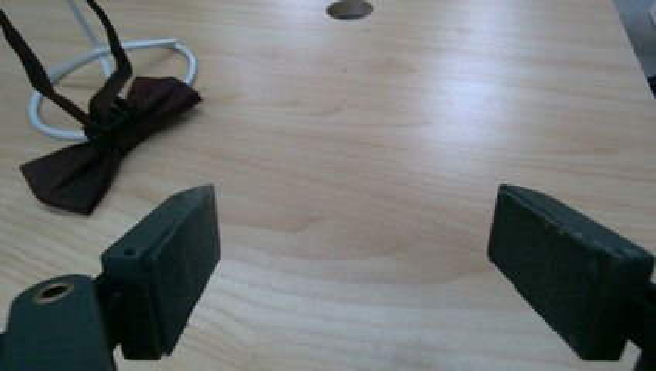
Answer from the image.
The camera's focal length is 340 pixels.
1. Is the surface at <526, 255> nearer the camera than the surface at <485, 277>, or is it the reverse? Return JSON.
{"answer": "surface at <526, 255>"}
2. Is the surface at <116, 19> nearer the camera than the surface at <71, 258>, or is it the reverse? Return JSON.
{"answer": "surface at <71, 258>"}
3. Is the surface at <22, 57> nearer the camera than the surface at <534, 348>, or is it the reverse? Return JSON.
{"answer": "surface at <534, 348>"}
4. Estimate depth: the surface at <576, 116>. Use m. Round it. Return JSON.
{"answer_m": 0.23}
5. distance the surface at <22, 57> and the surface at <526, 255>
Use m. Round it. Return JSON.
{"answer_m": 0.24}
